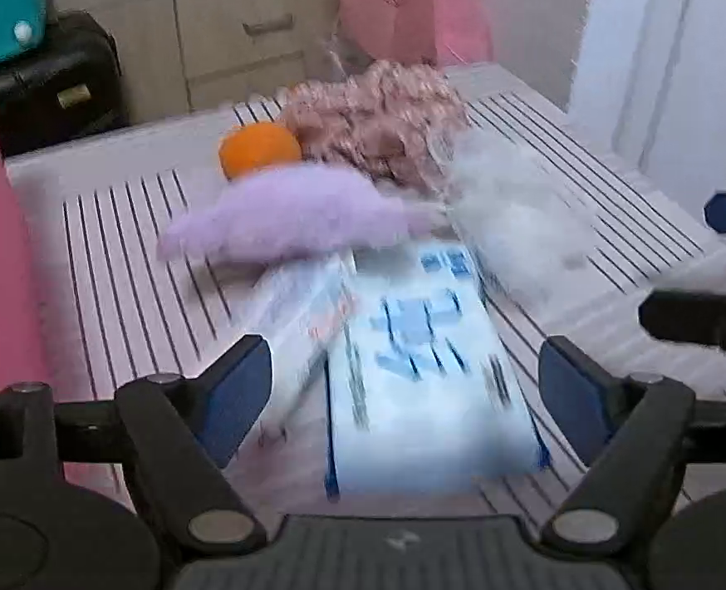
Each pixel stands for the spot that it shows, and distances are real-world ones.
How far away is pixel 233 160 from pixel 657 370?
0.241 metres

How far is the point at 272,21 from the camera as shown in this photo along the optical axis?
3.594ft

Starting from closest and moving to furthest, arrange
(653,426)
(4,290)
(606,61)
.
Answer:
(653,426) < (4,290) < (606,61)

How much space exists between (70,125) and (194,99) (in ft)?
1.174

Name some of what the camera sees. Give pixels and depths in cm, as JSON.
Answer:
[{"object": "purple plush", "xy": [301, 213], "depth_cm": 24.9}, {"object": "blue-and-white packet", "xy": [425, 380], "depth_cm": 24.7}, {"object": "orange ball", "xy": [259, 151], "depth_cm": 32.0}, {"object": "crumpled floral cloth", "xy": [384, 122], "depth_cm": 32.7}]

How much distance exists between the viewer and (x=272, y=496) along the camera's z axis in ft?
0.729

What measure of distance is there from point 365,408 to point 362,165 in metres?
0.150

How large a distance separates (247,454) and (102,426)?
0.150m

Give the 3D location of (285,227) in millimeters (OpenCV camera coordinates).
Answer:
(-32, -27, 250)

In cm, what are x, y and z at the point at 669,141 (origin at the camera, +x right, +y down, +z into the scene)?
(41.2, -19.6, 74.2)

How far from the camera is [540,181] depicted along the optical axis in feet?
0.901

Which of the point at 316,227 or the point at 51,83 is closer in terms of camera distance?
the point at 316,227

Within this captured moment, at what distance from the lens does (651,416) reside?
0.297 ft

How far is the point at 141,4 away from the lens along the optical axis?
0.945 metres

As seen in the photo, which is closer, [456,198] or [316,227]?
[316,227]

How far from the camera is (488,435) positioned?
0.228 m

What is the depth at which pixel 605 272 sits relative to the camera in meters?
0.309

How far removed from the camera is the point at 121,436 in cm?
9.1
